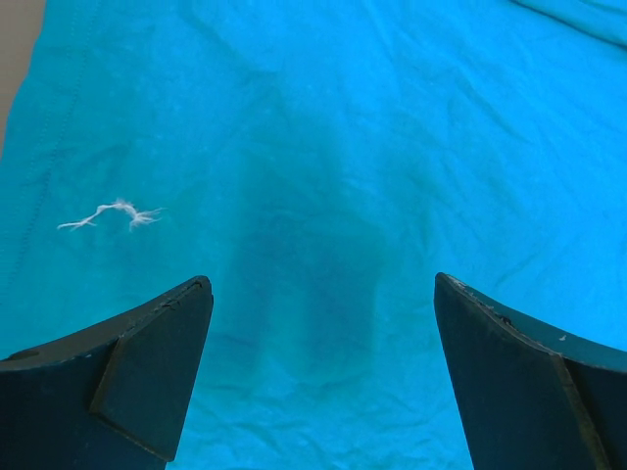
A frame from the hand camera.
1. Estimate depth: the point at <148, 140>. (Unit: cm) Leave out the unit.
16.9
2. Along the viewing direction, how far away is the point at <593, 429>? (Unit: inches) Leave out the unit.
2.4
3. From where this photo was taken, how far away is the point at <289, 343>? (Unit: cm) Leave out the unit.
17.4
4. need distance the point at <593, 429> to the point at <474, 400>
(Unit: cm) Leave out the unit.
4.9
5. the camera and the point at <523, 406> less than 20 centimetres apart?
yes
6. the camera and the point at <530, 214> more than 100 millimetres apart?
yes
